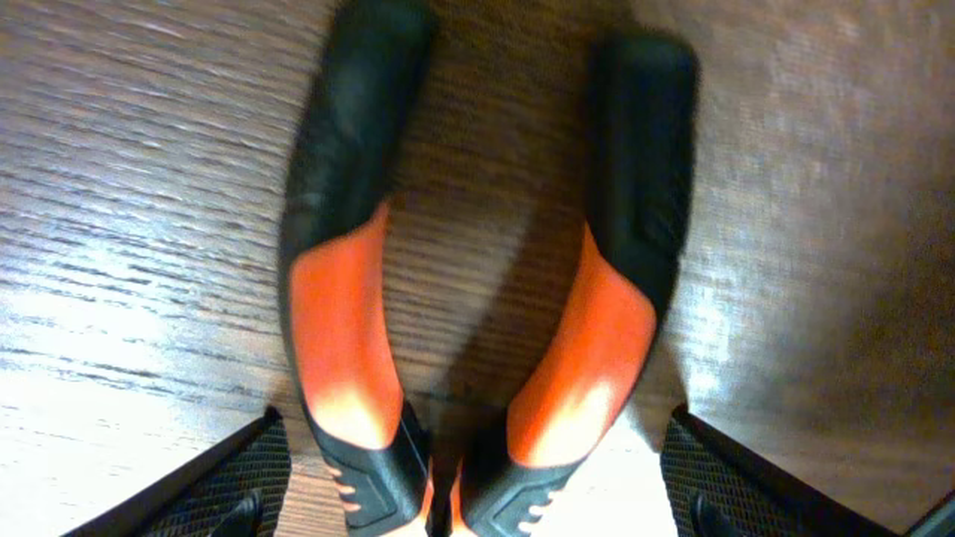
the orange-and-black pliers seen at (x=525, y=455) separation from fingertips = 2.3 centimetres
